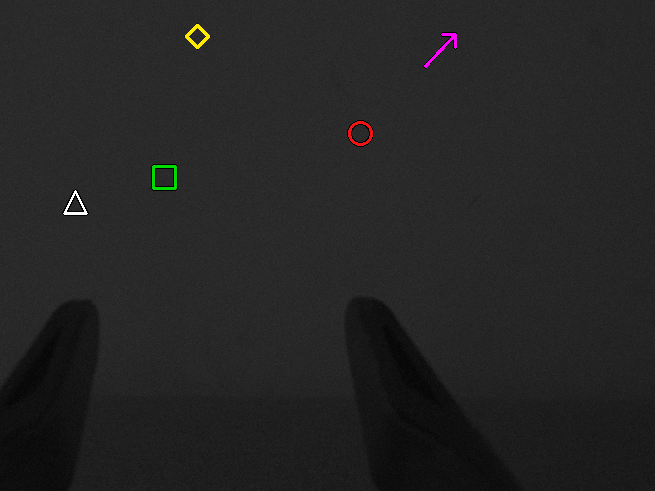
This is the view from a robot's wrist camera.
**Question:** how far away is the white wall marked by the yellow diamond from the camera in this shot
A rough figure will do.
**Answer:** Around 20 inches.

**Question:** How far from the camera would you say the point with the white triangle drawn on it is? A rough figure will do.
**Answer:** The depth is 22 inches.

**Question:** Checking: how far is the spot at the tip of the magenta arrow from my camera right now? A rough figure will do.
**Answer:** Approximately 20 inches.

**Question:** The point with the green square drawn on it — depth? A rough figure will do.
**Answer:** It's 22 inches away.

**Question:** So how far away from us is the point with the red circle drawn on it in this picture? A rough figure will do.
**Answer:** Roughly 21 inches from the viewpoint.

